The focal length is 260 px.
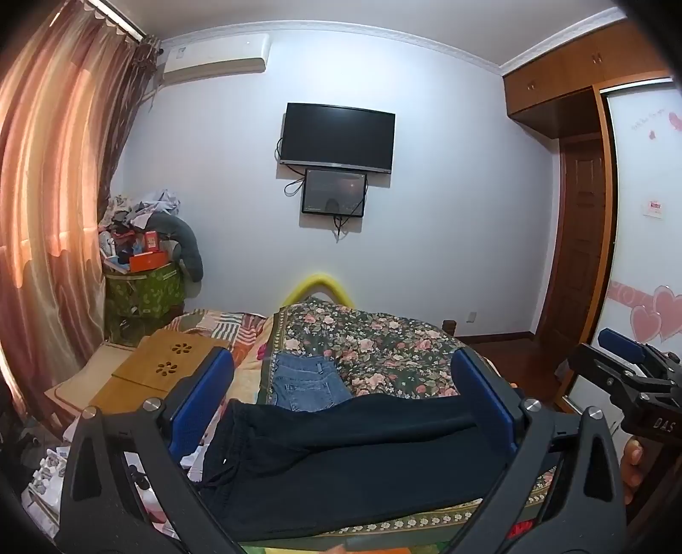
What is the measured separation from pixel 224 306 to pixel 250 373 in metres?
1.219

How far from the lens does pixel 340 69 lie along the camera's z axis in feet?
4.733

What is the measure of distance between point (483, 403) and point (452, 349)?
83.0 cm

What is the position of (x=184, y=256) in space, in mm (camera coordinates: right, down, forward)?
(-1052, -132, 1519)

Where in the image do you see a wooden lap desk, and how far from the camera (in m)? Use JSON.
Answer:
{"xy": [166, 367], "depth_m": 0.660}

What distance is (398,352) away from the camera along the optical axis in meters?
0.862

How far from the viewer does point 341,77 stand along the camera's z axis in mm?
1463

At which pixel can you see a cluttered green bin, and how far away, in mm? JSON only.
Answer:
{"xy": [145, 290], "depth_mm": 1229}

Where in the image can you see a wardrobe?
[640,213]

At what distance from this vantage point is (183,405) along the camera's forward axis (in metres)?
0.075

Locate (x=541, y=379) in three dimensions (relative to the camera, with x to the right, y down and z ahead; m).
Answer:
(1.523, 0.791, 1.454)

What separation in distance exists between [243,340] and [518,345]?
7.719 ft

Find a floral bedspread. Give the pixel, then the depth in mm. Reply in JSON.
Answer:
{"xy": [384, 341], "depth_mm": 922}

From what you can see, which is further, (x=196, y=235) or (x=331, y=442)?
(x=196, y=235)

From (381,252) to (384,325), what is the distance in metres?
0.873

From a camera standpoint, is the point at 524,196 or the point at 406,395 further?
the point at 524,196

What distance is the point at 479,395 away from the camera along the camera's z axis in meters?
0.091

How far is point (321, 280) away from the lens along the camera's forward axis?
178.6 cm

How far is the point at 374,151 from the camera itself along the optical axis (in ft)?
5.115

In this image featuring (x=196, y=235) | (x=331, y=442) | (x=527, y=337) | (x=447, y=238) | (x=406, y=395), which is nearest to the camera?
(x=331, y=442)

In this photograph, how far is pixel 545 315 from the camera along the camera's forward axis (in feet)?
6.413
